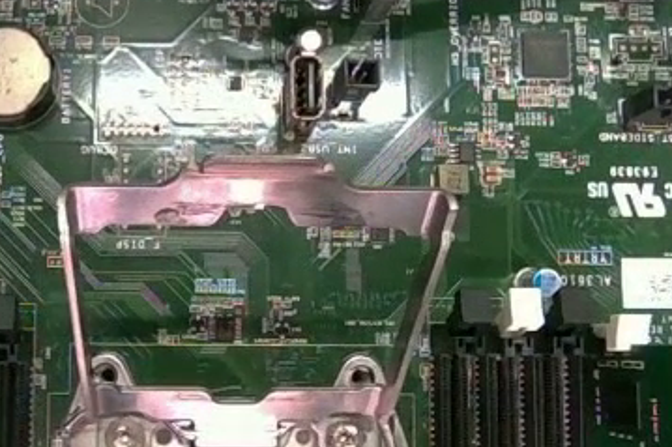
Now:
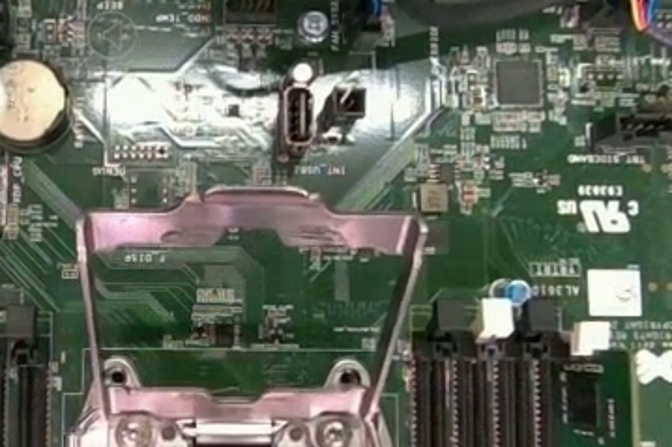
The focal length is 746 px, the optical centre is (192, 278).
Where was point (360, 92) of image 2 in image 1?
[373, 64]
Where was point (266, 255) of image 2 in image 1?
[271, 241]
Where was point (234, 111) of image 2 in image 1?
[236, 84]
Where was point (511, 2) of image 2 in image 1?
out of view
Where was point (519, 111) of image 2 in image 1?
[546, 85]
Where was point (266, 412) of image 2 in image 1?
[271, 413]
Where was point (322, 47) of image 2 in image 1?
[332, 15]
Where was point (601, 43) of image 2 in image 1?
[635, 12]
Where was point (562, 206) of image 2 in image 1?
[593, 189]
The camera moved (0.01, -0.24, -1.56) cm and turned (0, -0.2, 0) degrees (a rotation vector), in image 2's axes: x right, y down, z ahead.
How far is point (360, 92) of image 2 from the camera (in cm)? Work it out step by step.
Same point in image 1: (373, 64)
Lens distortion: small
With the camera's turn undone = (373, 64) rotated by (0, 0.2, 0) degrees = (376, 64)
Disparity in y = 64 − 92 = -28 px
Pixels from centre = 64 − 278 = -214 px
Depth = (focal length × move down − pixels from centre × move ahead) / disparity = (746 × (-0.24) − (-214) × (-1.56)) / (-28) = (-179.04 − 333.84) / (-28) = -512.88 / (-28) = 18.3 cm
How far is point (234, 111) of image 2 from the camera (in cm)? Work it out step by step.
Same point in image 1: (236, 84)
Lens distortion: small
With the camera's turn undone = (236, 84) rotated by (0, 0.2, 0) degrees = (239, 84)
Disparity in y = 84 − 111 = -27 px
Pixels from centre = 84 − 278 = -194 px
Depth = (focal length × move down − pixels from centre × move ahead) / disparity = (746 × (-0.24) − (-194) × (-1.56)) / (-27) = (-179.04 − 302.64) / (-27) = -481.68 / (-27) = 17.8 cm
